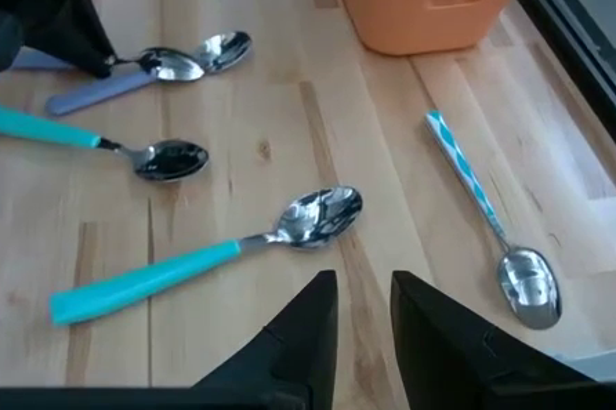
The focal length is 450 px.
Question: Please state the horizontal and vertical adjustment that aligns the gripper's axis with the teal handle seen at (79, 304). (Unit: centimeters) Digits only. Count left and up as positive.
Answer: [15.1, -7.8]

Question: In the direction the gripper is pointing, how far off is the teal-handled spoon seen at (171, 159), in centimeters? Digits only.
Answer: 20.7

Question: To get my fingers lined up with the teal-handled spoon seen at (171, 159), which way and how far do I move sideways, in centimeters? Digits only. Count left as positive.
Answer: 11.9

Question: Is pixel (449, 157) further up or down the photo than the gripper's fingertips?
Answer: up

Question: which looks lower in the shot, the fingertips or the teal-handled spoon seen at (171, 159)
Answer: the fingertips

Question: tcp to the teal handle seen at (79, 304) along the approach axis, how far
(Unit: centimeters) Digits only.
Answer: 12.1

